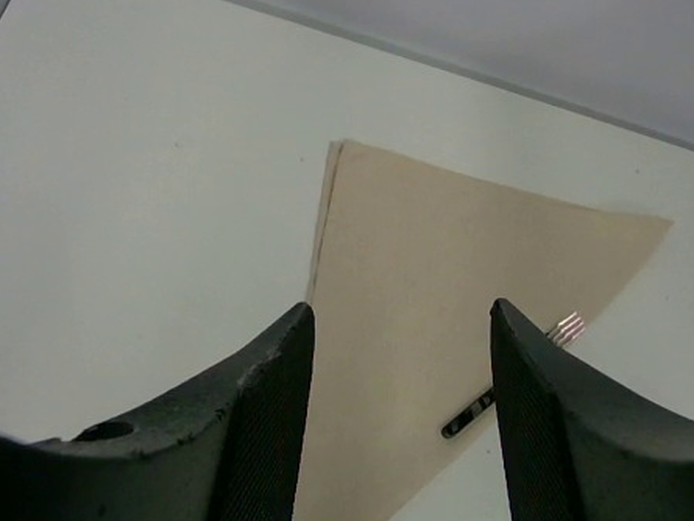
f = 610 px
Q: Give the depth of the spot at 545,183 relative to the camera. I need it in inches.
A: ~30.4 in
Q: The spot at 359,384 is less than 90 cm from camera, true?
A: yes
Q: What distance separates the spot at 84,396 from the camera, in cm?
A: ~51.2 cm
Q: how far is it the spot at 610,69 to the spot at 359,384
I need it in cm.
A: ~57.4 cm
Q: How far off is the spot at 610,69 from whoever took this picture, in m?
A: ~0.814 m
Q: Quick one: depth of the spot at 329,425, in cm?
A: ~55.8 cm
